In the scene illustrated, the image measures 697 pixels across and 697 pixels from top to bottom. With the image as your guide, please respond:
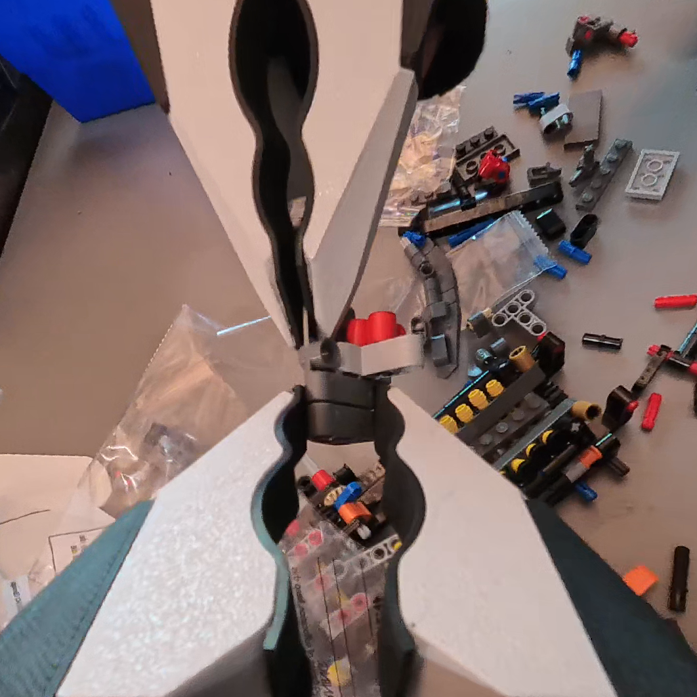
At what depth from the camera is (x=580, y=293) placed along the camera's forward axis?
25.9 cm

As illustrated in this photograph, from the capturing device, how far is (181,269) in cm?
36.3

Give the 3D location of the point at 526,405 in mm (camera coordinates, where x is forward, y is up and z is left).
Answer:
(216, -26, -73)

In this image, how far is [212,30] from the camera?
13.6cm

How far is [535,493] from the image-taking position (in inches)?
7.73

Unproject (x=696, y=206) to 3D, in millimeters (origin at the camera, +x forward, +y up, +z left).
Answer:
(260, 59, -158)

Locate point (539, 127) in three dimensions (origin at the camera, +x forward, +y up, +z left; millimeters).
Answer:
(313, 111, -101)

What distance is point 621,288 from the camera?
25.3 centimetres

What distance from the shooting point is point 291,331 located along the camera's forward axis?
143 mm

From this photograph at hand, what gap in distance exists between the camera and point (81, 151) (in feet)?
1.53

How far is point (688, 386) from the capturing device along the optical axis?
0.729 feet

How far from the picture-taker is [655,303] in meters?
0.24
